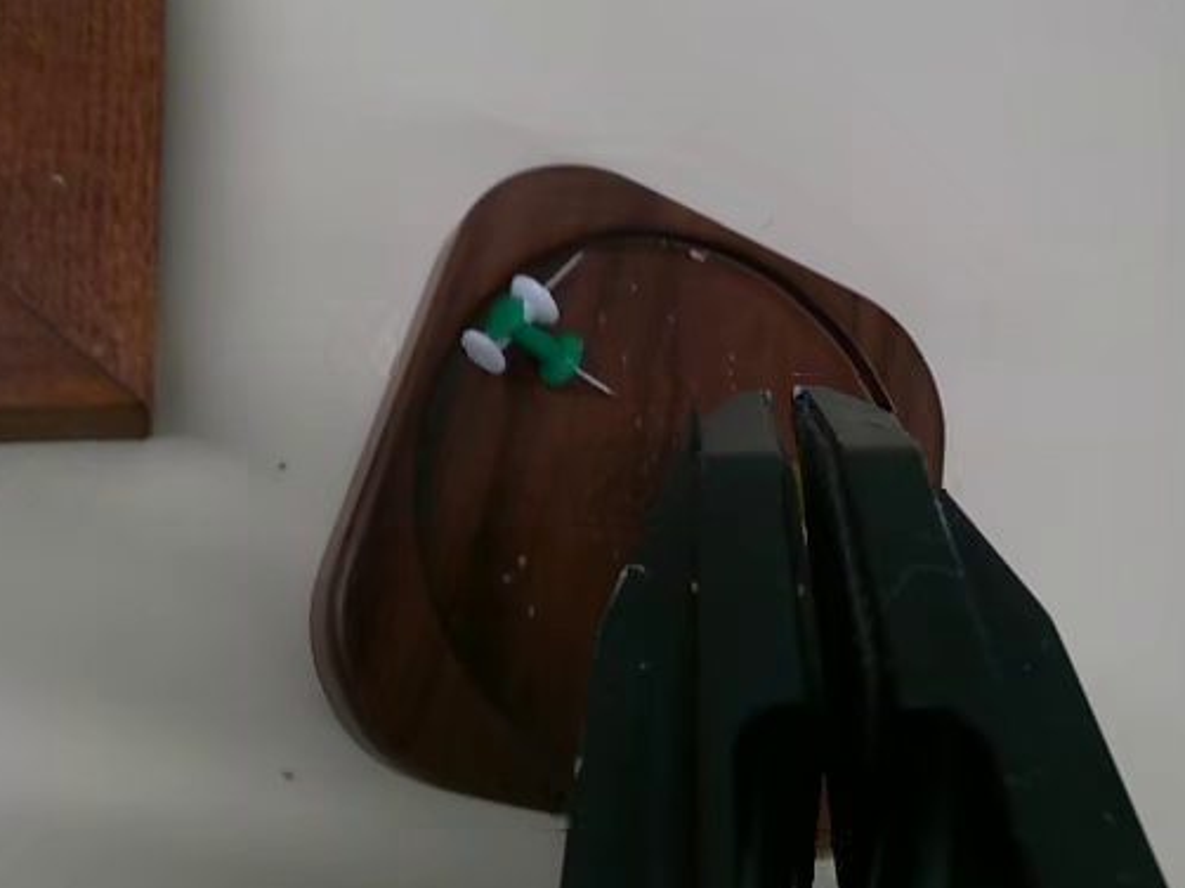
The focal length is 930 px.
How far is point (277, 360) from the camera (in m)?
0.121
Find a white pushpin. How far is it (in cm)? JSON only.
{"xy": [487, 350], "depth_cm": 12.8}
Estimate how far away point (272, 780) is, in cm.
10.7
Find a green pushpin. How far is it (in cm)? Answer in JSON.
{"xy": [541, 348], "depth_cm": 13.3}
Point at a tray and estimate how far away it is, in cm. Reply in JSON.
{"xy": [428, 575], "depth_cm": 11.7}
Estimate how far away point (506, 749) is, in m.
0.116
